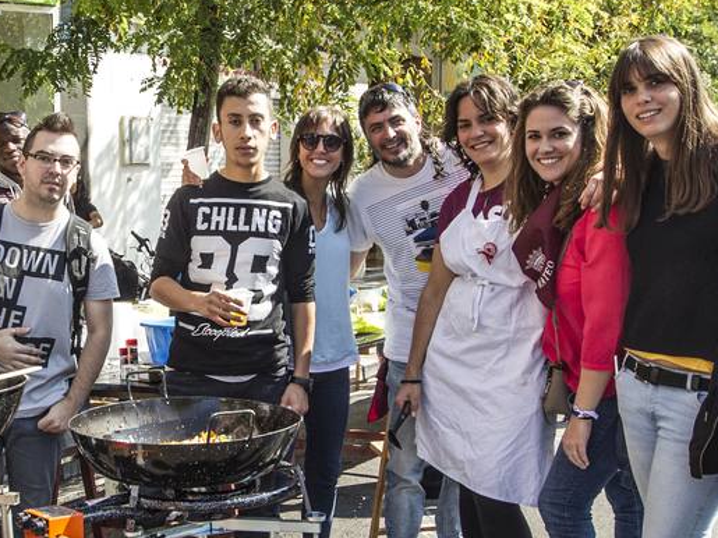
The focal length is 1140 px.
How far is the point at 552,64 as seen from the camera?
26.7 ft

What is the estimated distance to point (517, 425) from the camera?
3.96 metres

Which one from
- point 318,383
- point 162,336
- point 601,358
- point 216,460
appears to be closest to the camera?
point 216,460

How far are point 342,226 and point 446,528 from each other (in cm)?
134

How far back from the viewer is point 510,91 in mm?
4414

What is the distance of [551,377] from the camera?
4.05 metres

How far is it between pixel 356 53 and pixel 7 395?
13.4ft

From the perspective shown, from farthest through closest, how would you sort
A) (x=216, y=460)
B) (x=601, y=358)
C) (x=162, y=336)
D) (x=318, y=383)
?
1. (x=162, y=336)
2. (x=318, y=383)
3. (x=601, y=358)
4. (x=216, y=460)

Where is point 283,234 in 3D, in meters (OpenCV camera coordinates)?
(-0.28, -0.12, 4.23)

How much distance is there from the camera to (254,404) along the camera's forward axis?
3.38 meters

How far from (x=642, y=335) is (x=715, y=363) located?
28cm

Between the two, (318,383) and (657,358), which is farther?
(318,383)

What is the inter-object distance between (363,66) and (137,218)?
5.71 m

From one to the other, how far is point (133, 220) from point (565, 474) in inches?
345

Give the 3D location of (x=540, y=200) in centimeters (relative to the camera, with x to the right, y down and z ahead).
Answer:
(59, -23, 398)

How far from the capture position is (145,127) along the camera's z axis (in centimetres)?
1183

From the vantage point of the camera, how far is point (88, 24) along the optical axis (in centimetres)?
768

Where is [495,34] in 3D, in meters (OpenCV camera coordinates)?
(0.75, -1.33, 6.78)

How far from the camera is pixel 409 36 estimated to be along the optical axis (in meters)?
6.71

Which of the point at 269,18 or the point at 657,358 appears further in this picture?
the point at 269,18

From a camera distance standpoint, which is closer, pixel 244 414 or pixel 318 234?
pixel 244 414

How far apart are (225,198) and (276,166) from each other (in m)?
9.59

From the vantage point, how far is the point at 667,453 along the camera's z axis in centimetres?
335
